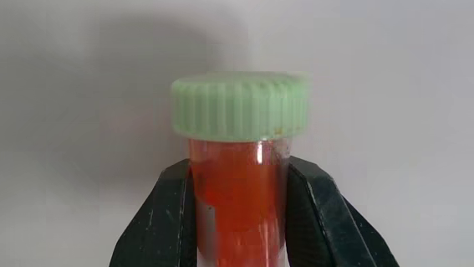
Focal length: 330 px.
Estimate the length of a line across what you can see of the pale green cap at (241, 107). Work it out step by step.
True size ~ 3.4 cm
Endpoints: (173, 107), (307, 107)
Size in pixels = 307 - 173 = 134 px
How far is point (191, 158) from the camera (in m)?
0.08
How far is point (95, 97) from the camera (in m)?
0.10
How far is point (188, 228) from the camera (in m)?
0.07
